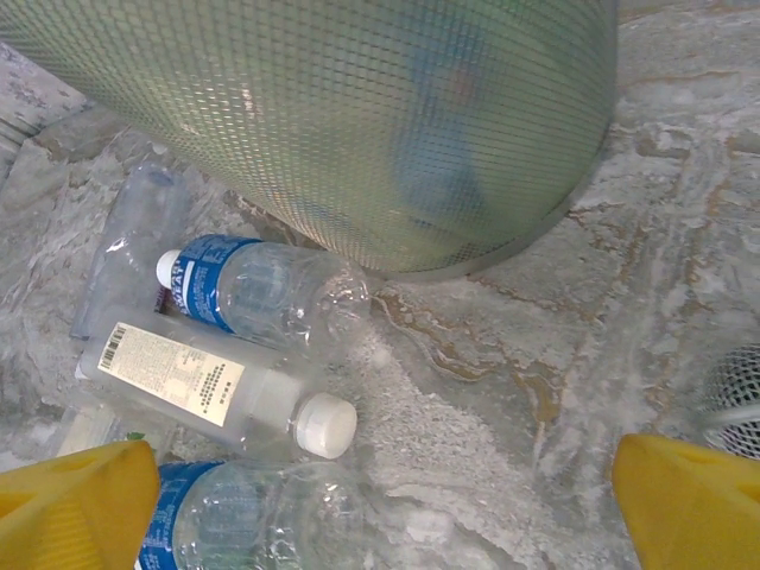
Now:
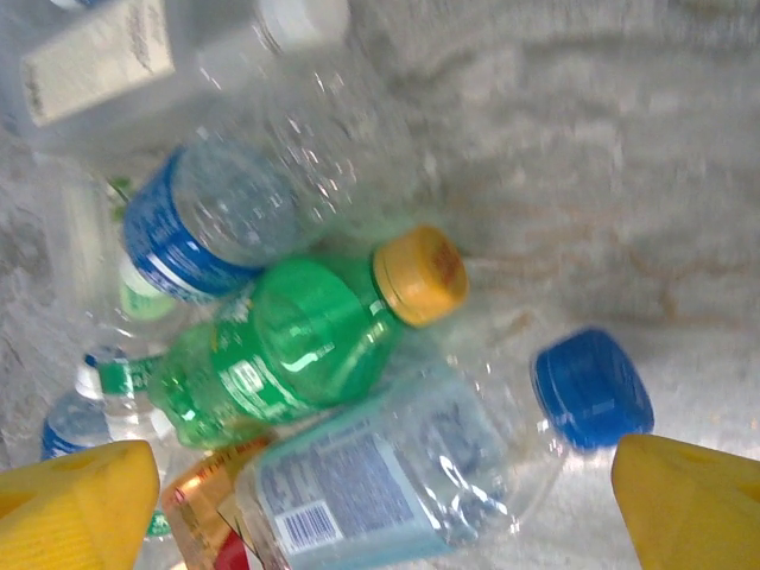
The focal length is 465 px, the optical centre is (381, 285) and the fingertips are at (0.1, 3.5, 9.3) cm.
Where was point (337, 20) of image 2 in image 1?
[344, 443]
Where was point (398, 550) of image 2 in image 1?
out of view
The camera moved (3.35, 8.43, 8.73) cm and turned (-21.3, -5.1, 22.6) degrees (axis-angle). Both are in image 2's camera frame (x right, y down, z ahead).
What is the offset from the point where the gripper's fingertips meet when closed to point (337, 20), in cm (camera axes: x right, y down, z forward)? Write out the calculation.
Same point in image 1: (344, 443)
Lens distortion: small
Corrected for the turn = (344, 443) rotated by (21.3, 5.1, -22.6) degrees = (413, 263)
Disparity in y = 263 - 20 = 243 px
Pixels from centre = 263 - 285 = -22 px
Depth = (focal length * move down - pixels from centre * move ahead) / disparity = (465 * 8.43 - (-22) * 8.73) / 243 = (3919.95 - (-192.06)) / 243 = 4112.01 / 243 = 16.9 cm
Right of the camera = (x - centre x) * depth / focal length = (337 - 381) * 16.9 / 465 = -1.6 cm
Down from the camera = (y - centre y) * depth / focal length = (20 - 285) * 16.9 / 465 = -9.6 cm
Offset = (right, down, depth) - fingertips = (-1.6, -9.6, 16.9) - (0.1, 3.5, 9.3) = (-1.7, -13.1, 7.6) cm
Is that point where the fingertips would close? no
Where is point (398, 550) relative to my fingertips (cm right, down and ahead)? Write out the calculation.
Same point in image 1: out of view, so can't triangulate
Depth by eye: about 14.7 cm
Right of the camera = (x - centre x) * depth / focal length = (398 - 381) * 14.7 / 465 = 0.5 cm
Down from the camera = (y - centre y) * depth / focal length = (550 - 285) * 14.7 / 465 = 8.4 cm
Offset = (right, down, depth) - fingertips = (0.5, 8.4, 14.7) - (0.1, 3.5, 9.3) = (0.4, 4.9, 5.4) cm
Is that point where the fingertips would close? no
